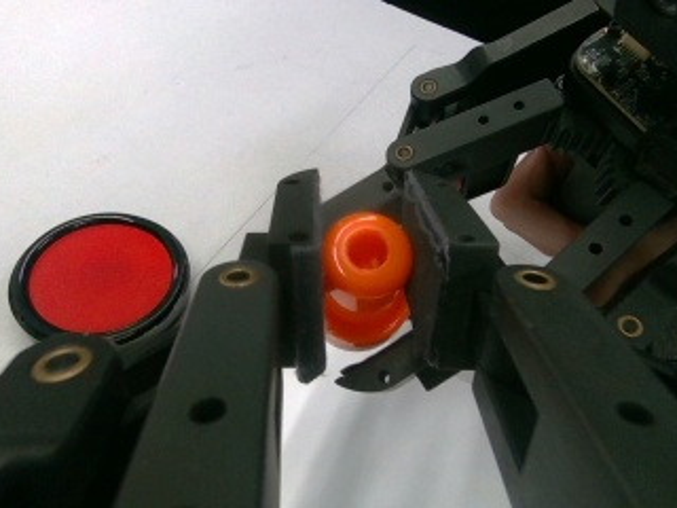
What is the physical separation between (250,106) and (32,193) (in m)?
0.138

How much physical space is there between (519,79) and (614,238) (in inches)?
2.25

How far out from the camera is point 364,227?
102 millimetres

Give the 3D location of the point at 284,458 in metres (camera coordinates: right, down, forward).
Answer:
(-0.020, 0.077, 0.172)

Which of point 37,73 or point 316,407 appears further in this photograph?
point 37,73

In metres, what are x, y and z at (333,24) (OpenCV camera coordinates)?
(-0.005, -0.197, 0.393)

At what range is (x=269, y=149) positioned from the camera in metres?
0.278

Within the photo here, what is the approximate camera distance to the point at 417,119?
146 millimetres

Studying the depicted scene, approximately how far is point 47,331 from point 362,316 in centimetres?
13.1

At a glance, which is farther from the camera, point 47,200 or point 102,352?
point 47,200

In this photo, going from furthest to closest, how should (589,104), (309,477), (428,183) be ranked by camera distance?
(309,477) → (589,104) → (428,183)

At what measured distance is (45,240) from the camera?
19.1cm

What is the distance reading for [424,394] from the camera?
0.658 feet

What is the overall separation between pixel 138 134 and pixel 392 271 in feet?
0.715

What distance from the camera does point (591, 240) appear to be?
0.379ft

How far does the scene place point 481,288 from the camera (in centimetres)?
8.4

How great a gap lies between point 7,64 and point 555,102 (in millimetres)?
309

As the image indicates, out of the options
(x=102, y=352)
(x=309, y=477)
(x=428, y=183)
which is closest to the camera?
(x=102, y=352)

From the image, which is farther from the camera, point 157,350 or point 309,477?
point 309,477

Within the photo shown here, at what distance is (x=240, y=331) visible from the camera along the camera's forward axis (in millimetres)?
64

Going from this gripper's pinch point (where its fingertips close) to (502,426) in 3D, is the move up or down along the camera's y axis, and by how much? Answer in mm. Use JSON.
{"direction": "down", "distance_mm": 33}

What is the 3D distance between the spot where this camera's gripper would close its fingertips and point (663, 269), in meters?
0.075

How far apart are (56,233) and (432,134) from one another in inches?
6.41

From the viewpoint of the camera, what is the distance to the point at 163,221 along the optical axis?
0.228m

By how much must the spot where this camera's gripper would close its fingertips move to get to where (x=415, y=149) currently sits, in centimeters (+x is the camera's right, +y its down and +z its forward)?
(1.9, -2.6, 2.5)

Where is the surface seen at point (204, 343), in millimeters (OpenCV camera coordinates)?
(-18, 12, 61)

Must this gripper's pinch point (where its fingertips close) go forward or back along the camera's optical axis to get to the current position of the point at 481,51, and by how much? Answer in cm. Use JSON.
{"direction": "forward", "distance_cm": 3.1}
